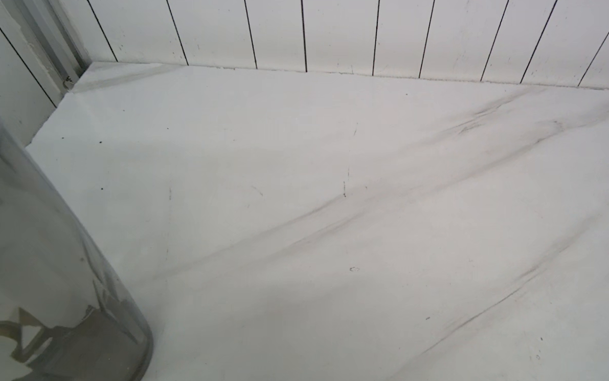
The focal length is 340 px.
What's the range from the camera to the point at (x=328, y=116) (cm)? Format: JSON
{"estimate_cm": 33.6}

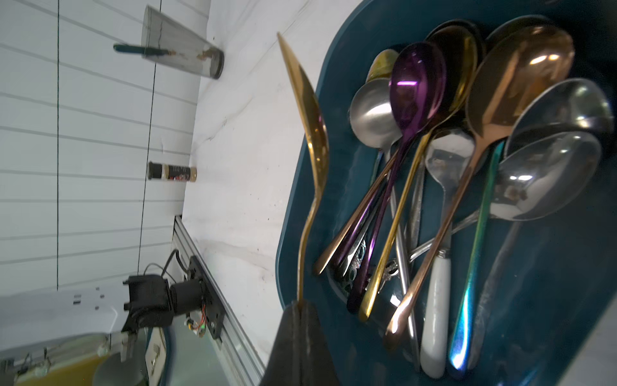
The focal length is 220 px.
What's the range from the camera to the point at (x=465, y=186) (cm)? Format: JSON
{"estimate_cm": 13.9}

